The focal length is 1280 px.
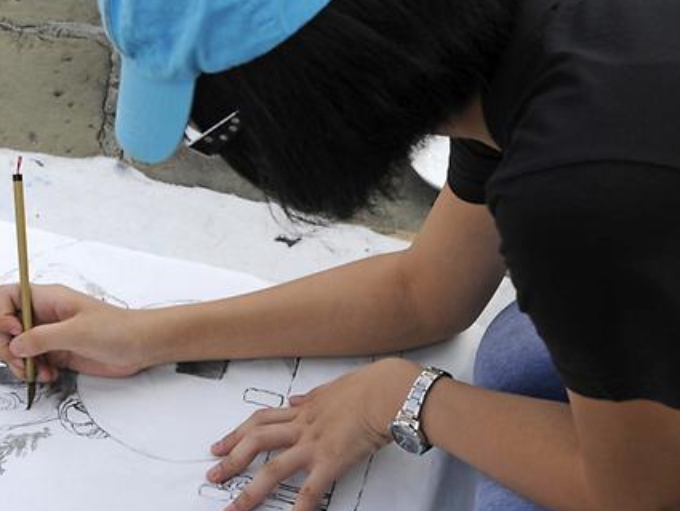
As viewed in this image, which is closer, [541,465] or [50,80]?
[541,465]

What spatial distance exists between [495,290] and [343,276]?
0.49ft

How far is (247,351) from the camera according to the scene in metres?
1.25

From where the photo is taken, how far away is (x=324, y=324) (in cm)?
125

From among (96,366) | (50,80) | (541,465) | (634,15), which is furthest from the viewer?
(50,80)

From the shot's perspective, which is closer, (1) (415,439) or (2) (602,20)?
(2) (602,20)

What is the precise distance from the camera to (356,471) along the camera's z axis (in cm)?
119

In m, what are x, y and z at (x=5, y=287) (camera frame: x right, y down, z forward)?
(-0.32, 0.03, 1.21)

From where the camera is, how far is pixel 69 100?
156 centimetres

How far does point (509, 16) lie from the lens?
0.86 m

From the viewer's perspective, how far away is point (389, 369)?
1151 mm

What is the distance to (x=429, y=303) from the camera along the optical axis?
1.24 metres

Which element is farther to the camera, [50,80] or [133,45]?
[50,80]

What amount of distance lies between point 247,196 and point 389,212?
168 mm

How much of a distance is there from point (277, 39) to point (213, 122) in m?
0.09

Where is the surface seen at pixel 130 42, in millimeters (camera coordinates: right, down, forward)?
(-143, -145, 863)

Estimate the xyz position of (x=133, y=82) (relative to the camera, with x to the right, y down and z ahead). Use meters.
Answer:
(-0.15, -0.12, 0.89)

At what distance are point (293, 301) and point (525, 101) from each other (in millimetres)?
465

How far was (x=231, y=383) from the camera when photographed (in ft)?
4.13

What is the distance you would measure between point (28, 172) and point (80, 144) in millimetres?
90

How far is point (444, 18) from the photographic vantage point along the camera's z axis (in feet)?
2.72

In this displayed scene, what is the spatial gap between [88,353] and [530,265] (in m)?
0.55

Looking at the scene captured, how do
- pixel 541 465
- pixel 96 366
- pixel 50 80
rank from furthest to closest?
pixel 50 80, pixel 96 366, pixel 541 465
